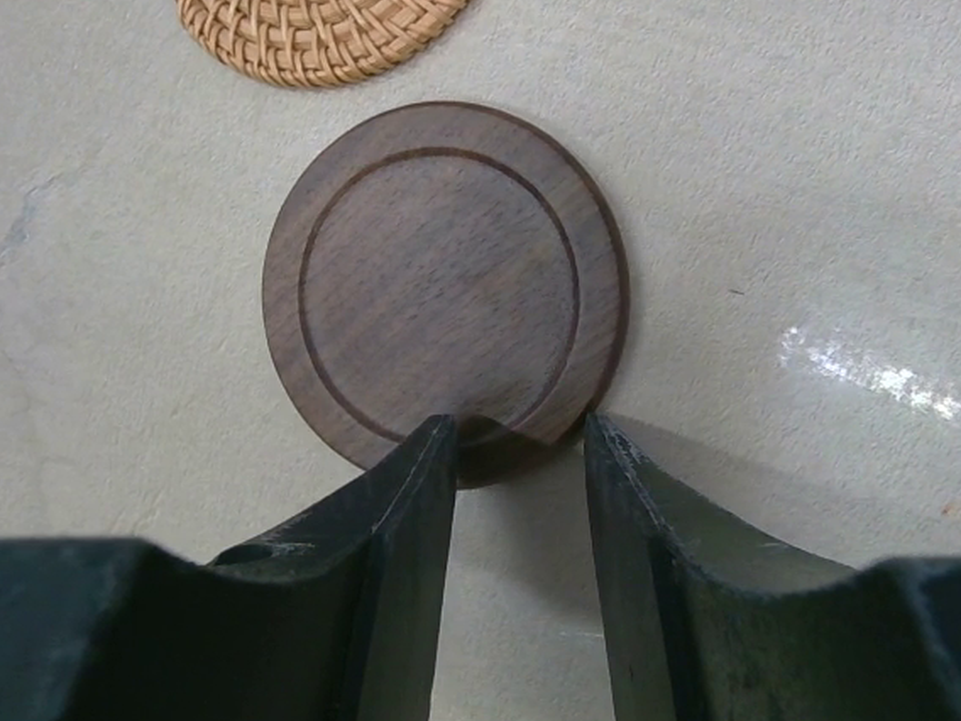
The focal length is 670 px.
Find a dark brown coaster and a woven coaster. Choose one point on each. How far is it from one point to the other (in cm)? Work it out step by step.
Dark brown coaster: pixel (445, 276), depth ≈ 15.4 cm
Woven coaster: pixel (291, 9), depth ≈ 16.1 cm
Offset across the image ≈ 7.7 cm
Depth offset = 16.1 - 15.4 = 0.7 cm
Straight-line distance = √(offset across the image² + depth offset²) = √(7.7² + 0.7²) = 7.7 cm
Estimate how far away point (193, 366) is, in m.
0.179
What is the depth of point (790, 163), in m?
0.139
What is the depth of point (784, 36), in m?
0.138
